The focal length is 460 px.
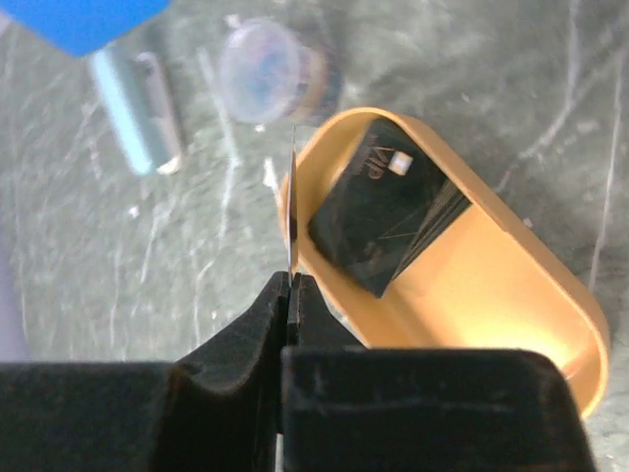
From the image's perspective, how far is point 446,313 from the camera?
275mm

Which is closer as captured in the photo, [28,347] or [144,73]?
[144,73]

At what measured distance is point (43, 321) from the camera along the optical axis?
0.599 m

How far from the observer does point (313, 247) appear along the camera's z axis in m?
0.291

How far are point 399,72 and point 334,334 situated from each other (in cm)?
22.1

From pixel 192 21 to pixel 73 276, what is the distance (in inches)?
13.00

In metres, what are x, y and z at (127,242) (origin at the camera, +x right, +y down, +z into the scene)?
(-0.188, 0.007, 0.463)

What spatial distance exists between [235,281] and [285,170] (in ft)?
0.345

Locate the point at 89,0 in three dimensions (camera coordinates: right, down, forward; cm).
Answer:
(-19.3, -20.2, 38.9)

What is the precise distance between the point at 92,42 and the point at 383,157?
346mm

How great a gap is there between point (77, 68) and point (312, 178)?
0.342 m

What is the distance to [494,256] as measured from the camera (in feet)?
0.836

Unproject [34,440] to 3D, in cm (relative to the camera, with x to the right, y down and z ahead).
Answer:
(-1.9, 1.4, 3.1)

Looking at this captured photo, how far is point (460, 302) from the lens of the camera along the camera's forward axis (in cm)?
26.9

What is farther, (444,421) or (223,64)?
(223,64)

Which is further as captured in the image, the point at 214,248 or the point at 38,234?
the point at 38,234

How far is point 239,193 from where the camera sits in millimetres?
364

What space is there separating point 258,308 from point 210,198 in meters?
0.285

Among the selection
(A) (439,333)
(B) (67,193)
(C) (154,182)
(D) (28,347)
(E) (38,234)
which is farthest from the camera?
(D) (28,347)

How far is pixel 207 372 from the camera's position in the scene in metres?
0.075

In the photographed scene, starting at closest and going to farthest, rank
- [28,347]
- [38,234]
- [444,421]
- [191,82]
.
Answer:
[444,421] → [191,82] → [38,234] → [28,347]

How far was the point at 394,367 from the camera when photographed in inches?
1.32

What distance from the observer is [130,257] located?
0.463 meters
